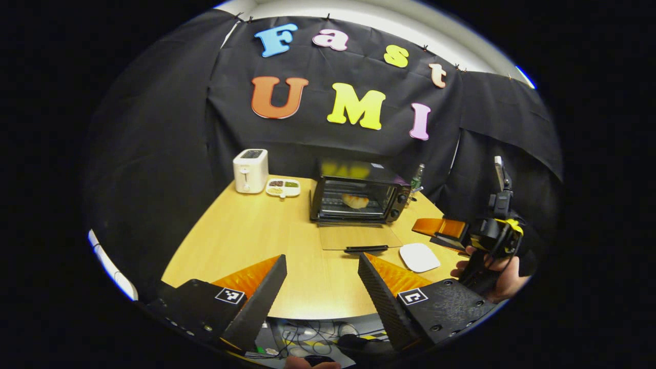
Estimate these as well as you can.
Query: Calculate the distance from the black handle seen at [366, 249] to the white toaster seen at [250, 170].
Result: 0.515 m
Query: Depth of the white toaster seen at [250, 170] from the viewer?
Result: 0.588 m
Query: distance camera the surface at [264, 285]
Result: 0.085 m
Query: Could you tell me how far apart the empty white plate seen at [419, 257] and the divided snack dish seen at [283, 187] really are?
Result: 0.622 m
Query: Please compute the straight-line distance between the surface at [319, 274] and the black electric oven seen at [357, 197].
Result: 0.332 m
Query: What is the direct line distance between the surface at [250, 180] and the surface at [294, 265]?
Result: 0.417 m
